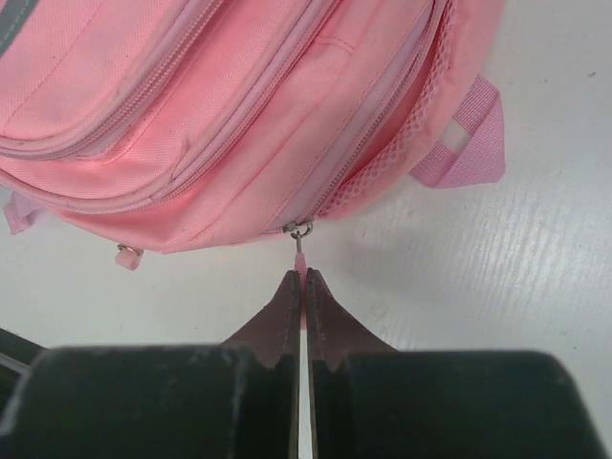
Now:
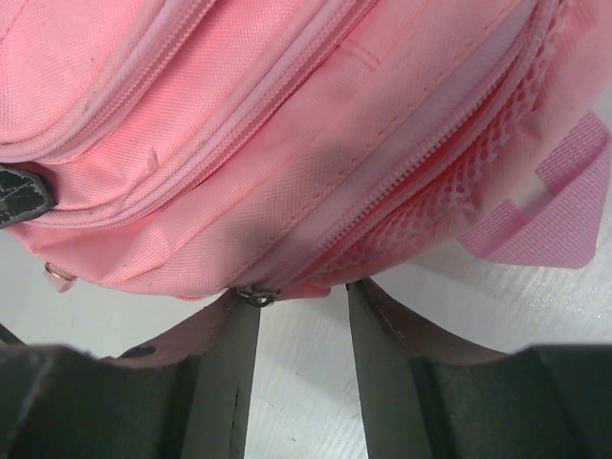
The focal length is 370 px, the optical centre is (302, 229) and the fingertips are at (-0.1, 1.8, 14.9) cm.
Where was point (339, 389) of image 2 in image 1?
[366, 311]
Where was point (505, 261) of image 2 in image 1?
[450, 185]
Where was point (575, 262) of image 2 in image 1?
[493, 177]
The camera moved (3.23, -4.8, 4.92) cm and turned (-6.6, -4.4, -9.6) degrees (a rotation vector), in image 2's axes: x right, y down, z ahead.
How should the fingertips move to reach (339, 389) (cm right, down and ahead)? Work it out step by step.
Same point in image 1: (366, 311)
Lens distortion: small
Corrected for the turn = (366, 311) rotated by (6.6, 4.4, 9.6) degrees = (383, 280)
Shift in y = 280 − 389 = -109 px
Pixels from centre = 280 − 229 = 51 px
Depth = (focal length × move down − pixels from centre × move ahead) ÷ shift = (370 × (-4.8) − 51 × 4.92) ÷ (-109) = (-1776 − 250.92) ÷ (-109) = -2026.92 ÷ (-109) = 18.6 cm
Right of the camera ≈ 1.9 cm
Down from the camera ≈ 8.2 cm
Offset = (right, down, depth) − fingertips = (1.9, 8.2, 18.6) − (-0.1, 1.8, 14.9) = (2.0, 6.4, 3.7) cm
Between the fingers? no
